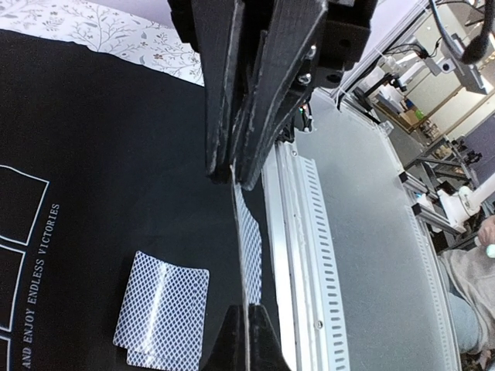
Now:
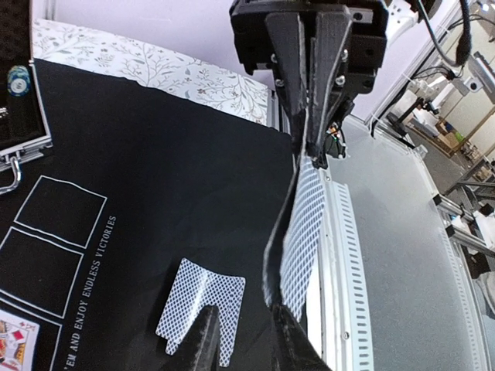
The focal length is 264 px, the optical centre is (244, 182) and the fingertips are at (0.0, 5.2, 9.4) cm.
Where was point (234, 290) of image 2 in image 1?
[197, 285]
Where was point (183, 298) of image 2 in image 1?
[140, 299]
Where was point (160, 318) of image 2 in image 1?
[116, 325]
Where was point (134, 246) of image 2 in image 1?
[82, 238]
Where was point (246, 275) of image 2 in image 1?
[209, 267]
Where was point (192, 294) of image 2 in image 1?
[150, 292]
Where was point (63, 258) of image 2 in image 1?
[3, 259]
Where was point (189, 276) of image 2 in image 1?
[145, 272]
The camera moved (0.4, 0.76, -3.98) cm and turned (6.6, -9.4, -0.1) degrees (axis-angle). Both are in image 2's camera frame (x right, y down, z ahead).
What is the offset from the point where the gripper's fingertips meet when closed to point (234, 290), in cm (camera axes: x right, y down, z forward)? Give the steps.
Same point in image 1: (197, 285)
Lens distortion: small
Corrected for the turn = (197, 285) rotated by (-6.6, 9.4, 0.1) degrees = (239, 320)
Shift in y = 320 - 290 = 30 px
Pixels from centre = 320 - 182 = 138 px
Depth = (focal length × move down - pixels from centre × move ahead) / shift = (264 × 0.76 - 138 × (-3.98)) / 30 = (200.64 - (-549.24)) / 30 = 749.88 / 30 = 25.0 cm
Right of the camera ≈ -1.0 cm
Down from the camera ≈ 10.8 cm
From the fingertips = (right, down, depth) - fingertips = (-1.0, 10.8, 25.0) - (0.0, 5.2, 9.4) = (-1.0, 5.6, 15.6) cm
Between the fingers? no
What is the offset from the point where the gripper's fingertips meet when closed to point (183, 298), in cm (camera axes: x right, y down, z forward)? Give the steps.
Same point in image 1: (140, 299)
Lens distortion: too large to triangulate
Depth by eye ≈ 22.7 cm
Right of the camera ≈ -5.8 cm
Down from the camera ≈ 10.9 cm
From the fingertips = (right, down, depth) - fingertips = (-5.8, 10.9, 22.7) - (0.0, 5.2, 9.4) = (-5.8, 5.7, 13.3) cm
Between the fingers? no
